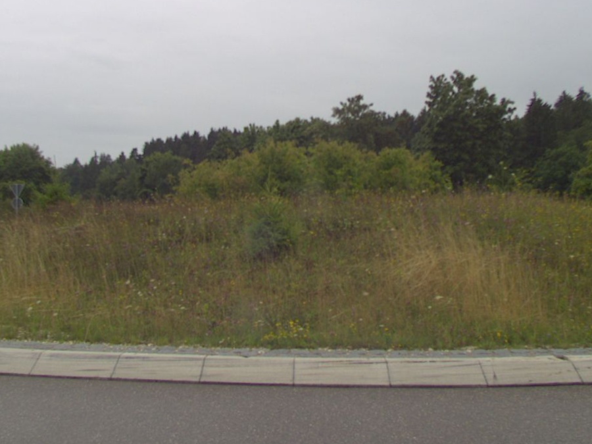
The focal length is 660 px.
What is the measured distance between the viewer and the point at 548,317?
24.6ft

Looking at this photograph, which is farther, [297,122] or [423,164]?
[297,122]

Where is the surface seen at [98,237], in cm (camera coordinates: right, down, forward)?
(-339, 27, 1112)

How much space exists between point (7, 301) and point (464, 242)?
6.33 meters

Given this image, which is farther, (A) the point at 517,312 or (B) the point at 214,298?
(B) the point at 214,298

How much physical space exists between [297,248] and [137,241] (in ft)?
9.94

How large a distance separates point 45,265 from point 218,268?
10.0 ft

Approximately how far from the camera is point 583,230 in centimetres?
1133

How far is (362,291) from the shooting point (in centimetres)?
865

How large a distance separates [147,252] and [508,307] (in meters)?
5.39

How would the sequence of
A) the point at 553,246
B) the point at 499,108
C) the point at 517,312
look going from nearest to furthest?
the point at 517,312 → the point at 553,246 → the point at 499,108

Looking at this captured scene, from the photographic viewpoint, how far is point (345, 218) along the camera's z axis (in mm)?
11287

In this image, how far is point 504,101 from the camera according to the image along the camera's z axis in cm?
4682

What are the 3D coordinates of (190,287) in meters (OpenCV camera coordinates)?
(-1.47, 0.88, 9.07)

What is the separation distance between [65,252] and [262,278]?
3.67m

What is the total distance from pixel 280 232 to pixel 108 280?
2649 mm

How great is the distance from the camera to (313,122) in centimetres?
6796

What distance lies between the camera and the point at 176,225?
12.9m

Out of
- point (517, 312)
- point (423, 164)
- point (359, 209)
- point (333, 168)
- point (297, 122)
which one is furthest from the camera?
point (297, 122)

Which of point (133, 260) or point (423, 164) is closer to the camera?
point (133, 260)

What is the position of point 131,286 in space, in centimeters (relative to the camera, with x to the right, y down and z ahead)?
(-233, 89, 921)

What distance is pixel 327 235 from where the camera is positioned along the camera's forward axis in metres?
10.9

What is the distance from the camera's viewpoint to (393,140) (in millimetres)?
57346
